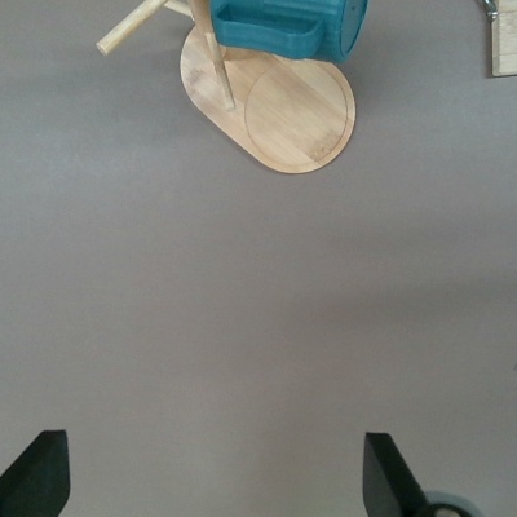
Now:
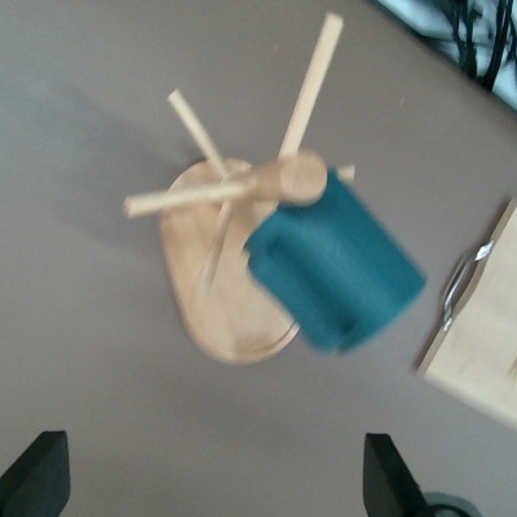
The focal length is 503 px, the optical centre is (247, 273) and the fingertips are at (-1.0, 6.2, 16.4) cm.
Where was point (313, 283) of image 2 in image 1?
[271, 18]
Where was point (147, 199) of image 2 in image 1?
[109, 36]
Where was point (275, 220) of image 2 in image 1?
out of view
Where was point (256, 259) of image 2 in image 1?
[218, 29]
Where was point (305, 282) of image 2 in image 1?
[265, 21]
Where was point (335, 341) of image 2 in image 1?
[307, 44]
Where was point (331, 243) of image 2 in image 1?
out of view
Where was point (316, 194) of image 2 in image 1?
out of view
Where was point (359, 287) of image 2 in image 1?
out of view
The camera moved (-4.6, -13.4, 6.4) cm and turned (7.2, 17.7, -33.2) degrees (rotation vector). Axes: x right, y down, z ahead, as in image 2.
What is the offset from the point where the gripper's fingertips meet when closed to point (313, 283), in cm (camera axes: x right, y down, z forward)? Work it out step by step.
Match in image 1: (271, 18)
Lens distortion: small
With the camera's turn undone = (271, 18) rotated by (-7.2, -17.7, 33.2) degrees = (237, 100)
Disparity in y = 100 - 283 = -183 px
Pixels from centre = 100 - 273 = -173 px
Depth = (focal length · move down - pixels from centre · move ahead) / disparity = (503 · (-13.4) - (-173) · 6.4) / (-183) = (-6740.2 - (-1107.2)) / (-183) = -5633 / (-183) = 30.8 cm
Right of the camera = (x - centre x) · depth / focal length = (313 - 247) · 30.8 / 503 = 4.0 cm
Down from the camera = (y - centre y) · depth / focal length = (283 - 273) · 30.8 / 503 = 0.6 cm
Offset = (right, down, depth) - fingertips = (4.0, 0.6, 30.8) - (-1.0, 6.2, 16.4) = (5.0, -5.6, 14.4) cm
Between the fingers? no
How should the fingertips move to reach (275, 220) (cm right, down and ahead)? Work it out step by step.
Match in image 1: out of view, so can't triangulate
Depth by eye ≈ 30.5 cm
Right of the camera = (x - centre x) · depth / focal length = (275 - 247) · 30.5 / 503 = 1.7 cm
Down from the camera = (y - centre y) · depth / focal length = (220 - 273) · 30.5 / 503 = -3.2 cm
Offset = (right, down, depth) - fingertips = (1.7, -3.2, 30.5) - (-1.0, 6.2, 16.4) = (2.7, -9.4, 14.1) cm
Between the fingers? no
